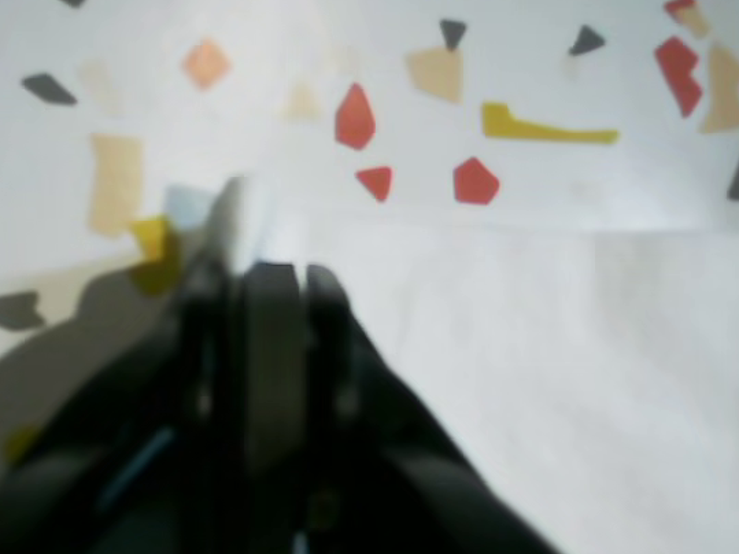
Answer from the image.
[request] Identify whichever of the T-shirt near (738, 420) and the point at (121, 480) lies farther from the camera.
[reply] The T-shirt near (738, 420) is more distant.
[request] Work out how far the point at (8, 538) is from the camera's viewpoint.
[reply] Estimated at 6.1 centimetres.
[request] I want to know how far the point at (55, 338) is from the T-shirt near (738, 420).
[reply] Approximately 13.5 centimetres.
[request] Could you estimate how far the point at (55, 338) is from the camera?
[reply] Roughly 11.3 centimetres from the viewpoint.
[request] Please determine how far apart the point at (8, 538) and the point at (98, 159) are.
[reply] Best guess: 7.7 centimetres.
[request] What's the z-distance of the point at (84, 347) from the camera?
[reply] About 11.4 centimetres.
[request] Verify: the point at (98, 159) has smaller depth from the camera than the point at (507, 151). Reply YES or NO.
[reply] YES.
